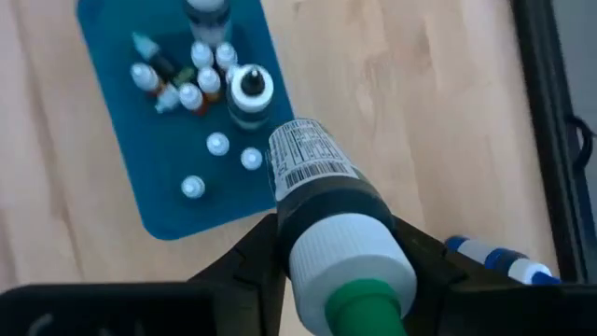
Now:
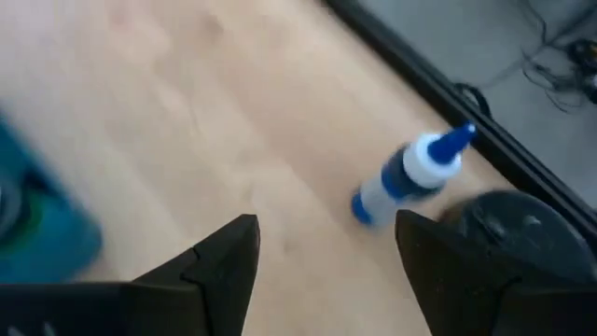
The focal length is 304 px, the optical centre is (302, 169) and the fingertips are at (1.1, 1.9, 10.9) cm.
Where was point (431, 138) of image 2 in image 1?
[541, 268]
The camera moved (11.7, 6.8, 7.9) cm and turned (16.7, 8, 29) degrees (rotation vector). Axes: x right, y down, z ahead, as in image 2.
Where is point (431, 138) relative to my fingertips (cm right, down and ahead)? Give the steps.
Match in image 1: (541, 268)
Lens distortion: small
With the camera's turn undone = (541, 268) rotated by (-16.7, -8, -29) degrees = (533, 234)
Shift in x = 533 − 431 = 102 px
Pixels from centre = 533 − 302 = 231 px
Depth = (focal length × move right − pixels from centre × move ahead) ÷ shift = (304 × 11.7 − 231 × 7.9) ÷ 102 = (3556.8 − 1824.9) ÷ 102 = 1731.9 ÷ 102 = 17.0 cm
Right of the camera = (x − centre x) × depth ÷ focal length = (431 − 302) × 17.0 ÷ 304 = 7.2 cm
Down from the camera = (y − centre y) × depth ÷ focal length = (138 − 169) × 17.0 ÷ 304 = -1.7 cm
Offset = (right, down, depth) − fingertips = (7.2, -1.7, 17.0) − (1.1, 1.9, 10.9) = (6.1, -3.6, 6.1) cm
Would the fingertips close on that exact spot? no
